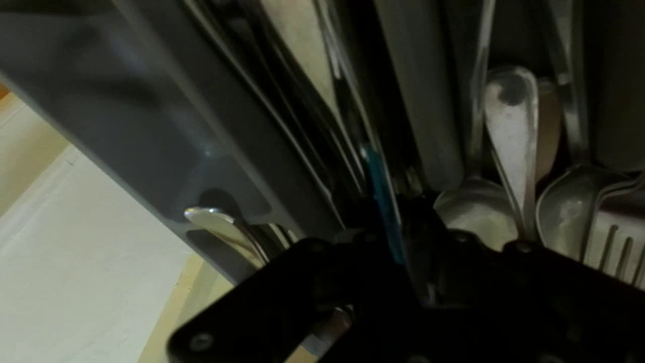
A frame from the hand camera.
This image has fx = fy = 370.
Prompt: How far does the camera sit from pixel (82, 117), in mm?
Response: 144 mm.

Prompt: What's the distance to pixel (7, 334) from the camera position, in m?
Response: 1.082 m.

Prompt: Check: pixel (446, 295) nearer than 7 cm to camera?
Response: No.

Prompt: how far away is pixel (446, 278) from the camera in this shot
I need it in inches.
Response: 4.8 in.

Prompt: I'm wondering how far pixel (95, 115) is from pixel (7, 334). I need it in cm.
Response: 133.8 cm.

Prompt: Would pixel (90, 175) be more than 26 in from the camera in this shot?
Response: Yes.

